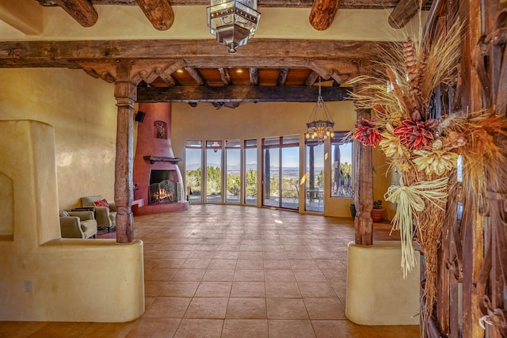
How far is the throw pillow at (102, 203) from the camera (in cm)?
627.7
